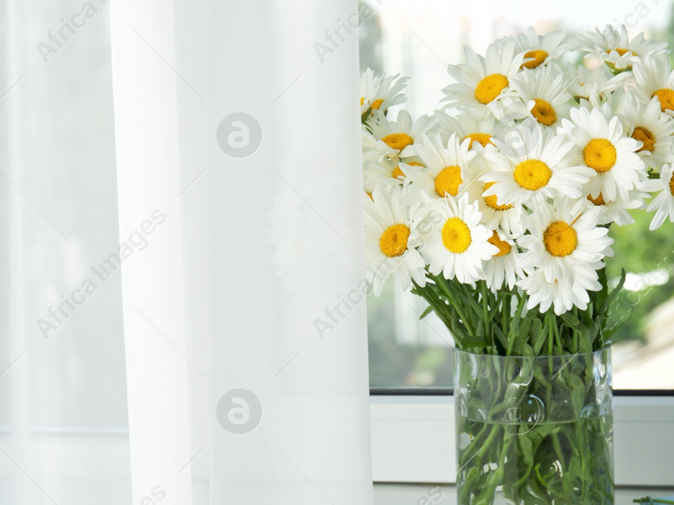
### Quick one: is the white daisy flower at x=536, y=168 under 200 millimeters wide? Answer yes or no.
Yes.

